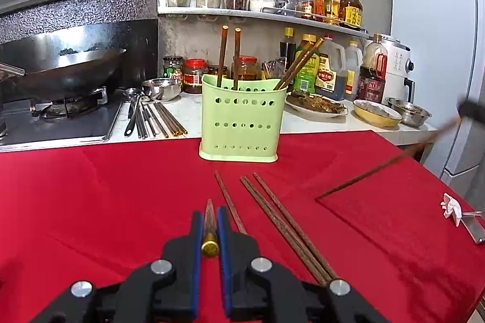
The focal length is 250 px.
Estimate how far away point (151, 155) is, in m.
0.446
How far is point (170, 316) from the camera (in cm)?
6.4
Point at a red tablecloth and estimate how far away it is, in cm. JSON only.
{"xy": [63, 208], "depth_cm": 30.8}
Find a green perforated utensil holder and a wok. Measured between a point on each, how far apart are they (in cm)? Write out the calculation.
Green perforated utensil holder: pixel (240, 122), depth: about 41.1 cm
Wok: pixel (63, 72), depth: about 47.9 cm
Difference across the image: about 39.8 cm
Depth difference = 47.9 - 41.1 = 6.8 cm
Distance = sqrt(difference across the image^2 + depth difference^2) = sqrt(39.8^2 + 6.8^2) = 40.4 cm
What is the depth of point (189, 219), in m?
0.311
